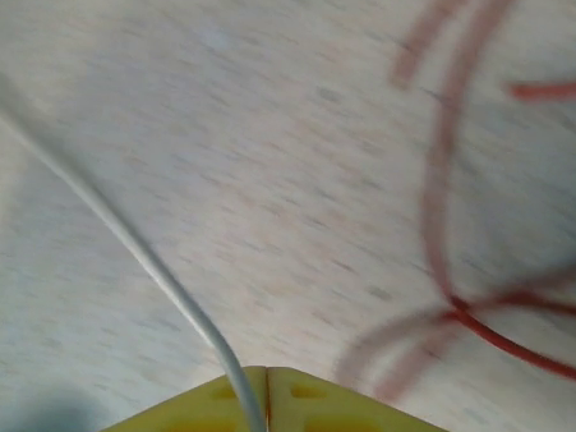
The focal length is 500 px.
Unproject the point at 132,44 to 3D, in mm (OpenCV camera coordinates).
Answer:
(-84, -92, 262)

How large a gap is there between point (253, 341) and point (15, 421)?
183mm

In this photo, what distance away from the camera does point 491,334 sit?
0.472 ft

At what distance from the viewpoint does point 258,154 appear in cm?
20.1

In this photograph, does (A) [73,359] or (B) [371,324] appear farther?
(A) [73,359]

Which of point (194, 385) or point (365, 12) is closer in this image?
point (365, 12)

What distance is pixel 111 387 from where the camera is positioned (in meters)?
0.235

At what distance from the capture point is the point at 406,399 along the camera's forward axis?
0.155 m

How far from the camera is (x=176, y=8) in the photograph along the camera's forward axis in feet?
0.800

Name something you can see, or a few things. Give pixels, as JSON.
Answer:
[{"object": "white cable", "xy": [114, 223]}]

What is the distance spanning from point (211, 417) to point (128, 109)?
8.46 inches

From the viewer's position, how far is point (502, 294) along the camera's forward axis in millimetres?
144

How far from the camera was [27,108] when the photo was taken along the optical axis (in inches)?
12.65

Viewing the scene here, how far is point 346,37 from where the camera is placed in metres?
0.184

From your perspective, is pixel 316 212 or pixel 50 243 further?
pixel 50 243

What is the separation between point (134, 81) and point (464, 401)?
0.693 feet

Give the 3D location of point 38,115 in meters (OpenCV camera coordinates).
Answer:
(-0.160, -0.064, 0.310)

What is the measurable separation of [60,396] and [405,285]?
199 millimetres
